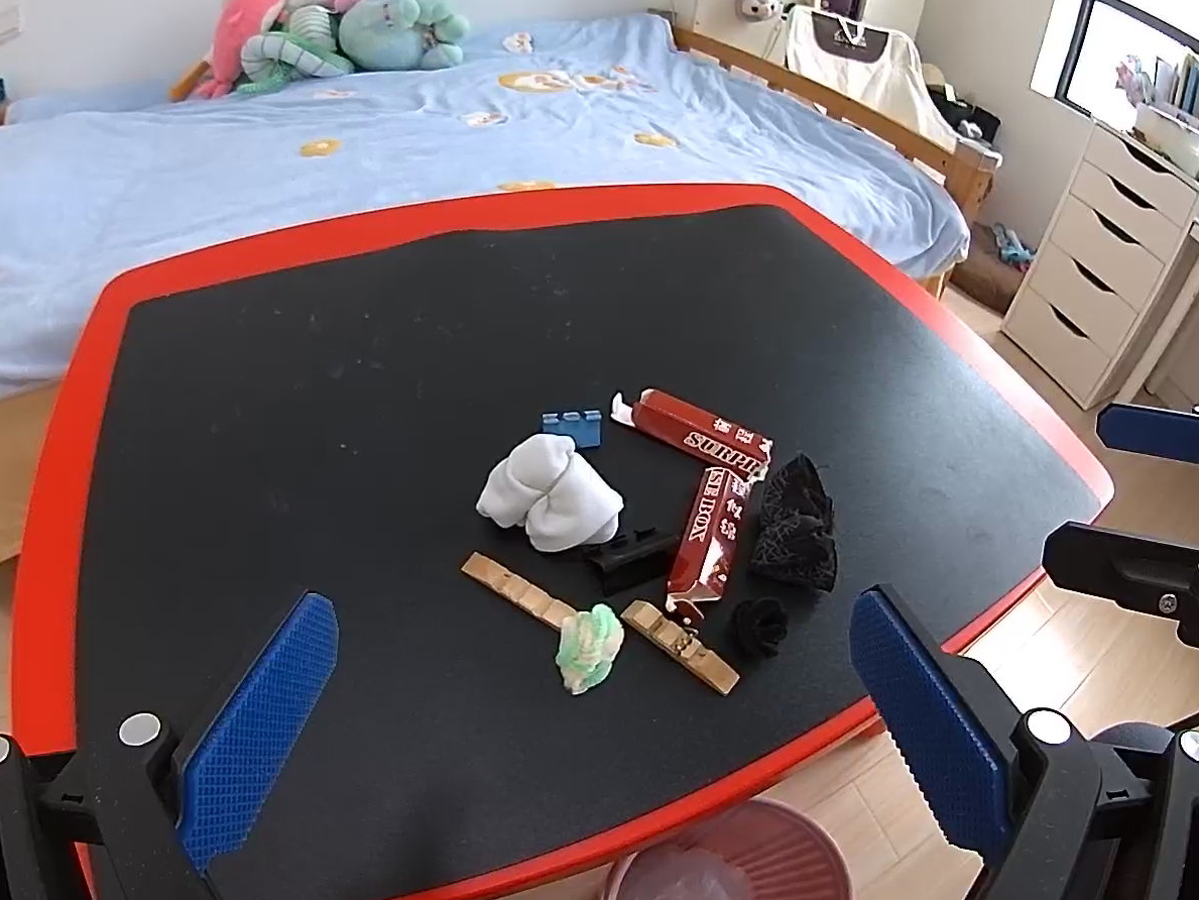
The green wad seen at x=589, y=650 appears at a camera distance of 24.1 cm.
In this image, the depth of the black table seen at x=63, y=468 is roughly 27.8 cm.
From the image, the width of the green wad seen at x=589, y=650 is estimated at 3.0 cm.
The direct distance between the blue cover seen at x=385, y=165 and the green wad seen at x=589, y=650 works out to 73.1 cm.
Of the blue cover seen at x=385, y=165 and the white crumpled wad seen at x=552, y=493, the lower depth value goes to the white crumpled wad.
